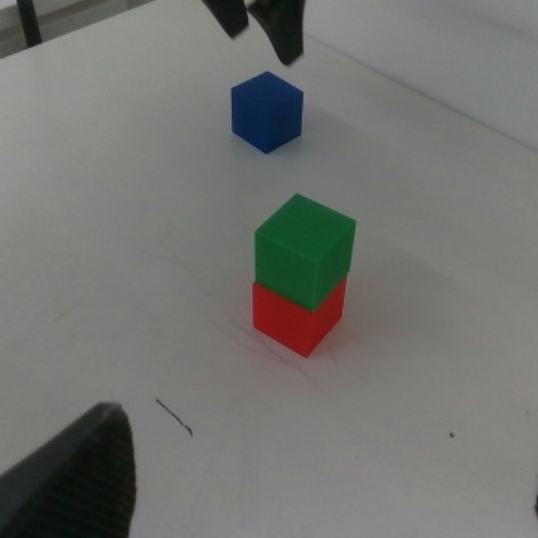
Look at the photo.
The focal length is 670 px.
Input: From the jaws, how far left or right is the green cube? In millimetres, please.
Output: Left: 7 mm.
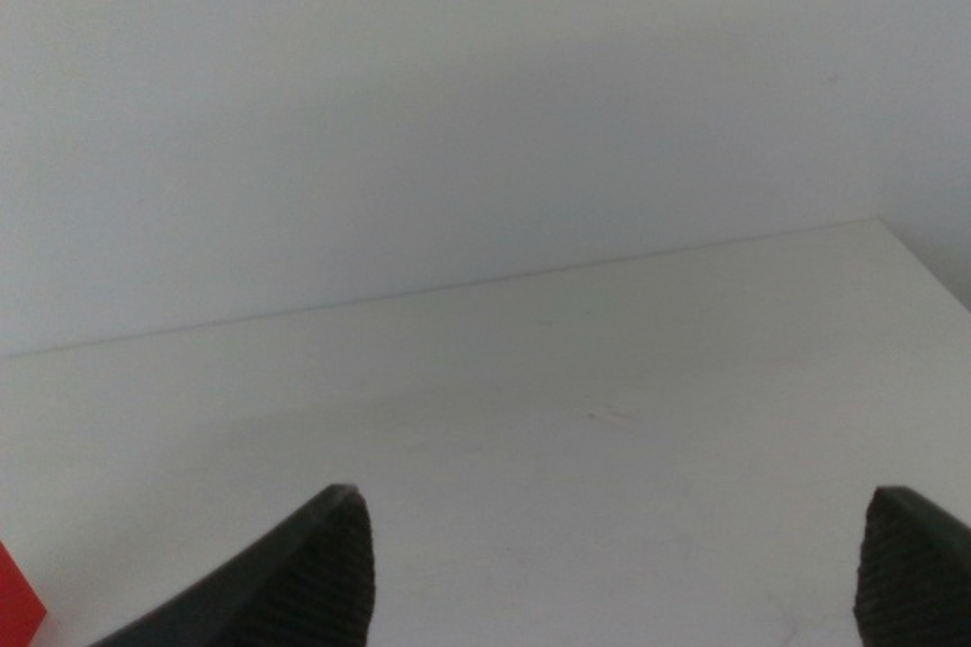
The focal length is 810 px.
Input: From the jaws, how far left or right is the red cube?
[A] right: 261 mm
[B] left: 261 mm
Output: B
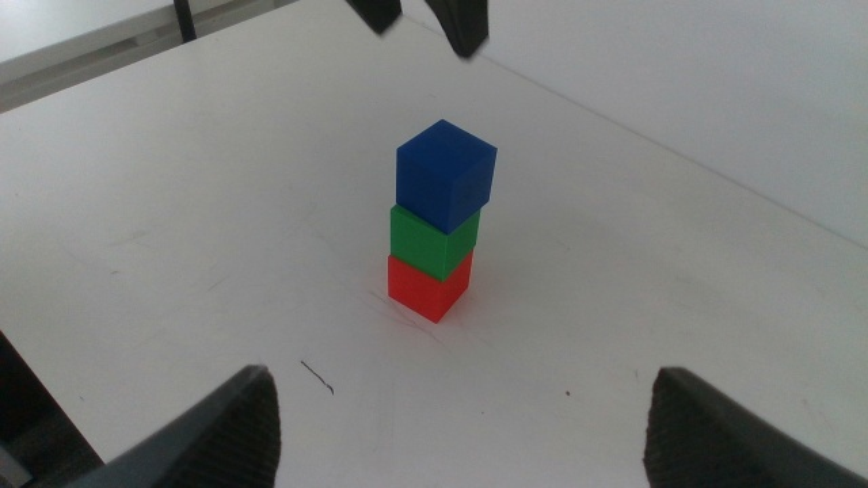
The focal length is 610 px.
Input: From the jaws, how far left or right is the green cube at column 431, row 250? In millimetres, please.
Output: Left: 10 mm.
